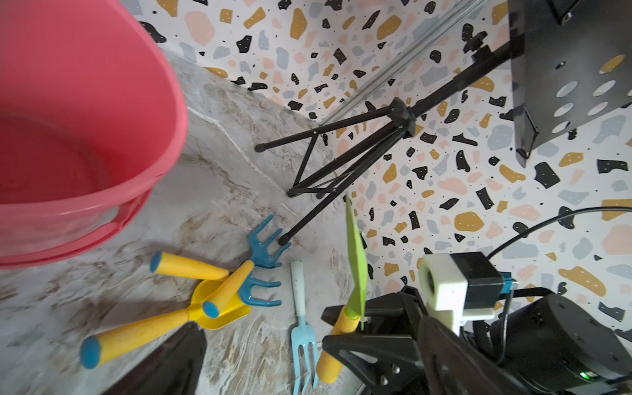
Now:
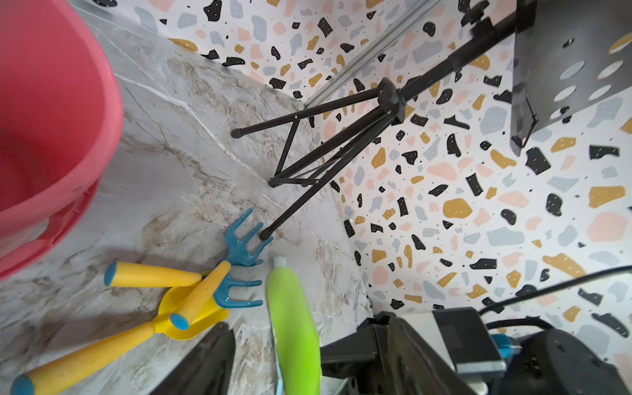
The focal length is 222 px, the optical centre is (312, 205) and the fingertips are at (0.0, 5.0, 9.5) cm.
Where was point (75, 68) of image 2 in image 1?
[154, 88]
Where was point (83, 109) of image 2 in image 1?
[155, 120]
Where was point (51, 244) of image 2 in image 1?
[120, 227]
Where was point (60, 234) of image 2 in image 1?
[127, 220]
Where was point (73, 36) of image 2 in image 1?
[157, 64]
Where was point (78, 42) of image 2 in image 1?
[158, 68]
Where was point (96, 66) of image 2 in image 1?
[170, 87]
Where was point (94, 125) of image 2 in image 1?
[165, 131]
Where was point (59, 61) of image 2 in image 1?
[141, 84]
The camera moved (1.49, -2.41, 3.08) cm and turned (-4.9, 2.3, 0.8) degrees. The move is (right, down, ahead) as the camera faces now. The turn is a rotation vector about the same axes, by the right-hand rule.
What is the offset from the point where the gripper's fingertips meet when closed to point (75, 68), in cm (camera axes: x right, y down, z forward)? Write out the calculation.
Same point in image 1: (154, 88)
Lens distortion: small
With the camera's turn undone = (154, 88) rotated by (4.9, -2.3, -0.8) degrees = (129, 61)
Disparity in x = 129 - 75 = 54 px
Pixels from centre = 129 - 312 = -183 px
Depth = (focal length × move right - pixels from centre × move ahead) / disparity = (222 × 1.49 - (-183) × 3.08) / 54 = (330.78 - (-563.64)) / 54 = 894.42 / 54 = 16.6 cm
Right of the camera ≈ -17.7 cm
Down from the camera ≈ -9.7 cm
Offset = (right, down, depth) - fingertips = (-17.7, -9.7, 16.6) - (0.0, 5.0, 9.5) = (-17.7, -14.7, 7.1) cm
If I closed now, would that point be between the fingertips? no
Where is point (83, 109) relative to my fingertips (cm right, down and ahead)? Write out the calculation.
Same point in image 1: (155, 120)
Lens distortion: small
With the camera's turn undone = (155, 120) rotated by (4.9, -2.3, -0.8) degrees = (133, 97)
Disparity in x = 133 - 83 = 50 px
Pixels from centre = 133 - 312 = -179 px
Depth = (focal length × move right - pixels from centre × move ahead) / disparity = (222 × 1.49 - (-179) × 3.08) / 50 = (330.78 - (-551.32)) / 50 = 882.1 / 50 = 17.6 cm
Right of the camera ≈ -18.2 cm
Down from the camera ≈ -7.2 cm
Offset = (right, down, depth) - fingertips = (-18.2, -7.2, 17.6) - (0.0, 5.0, 9.5) = (-18.2, -12.2, 8.1) cm
If I closed now, would that point be between the fingertips? no
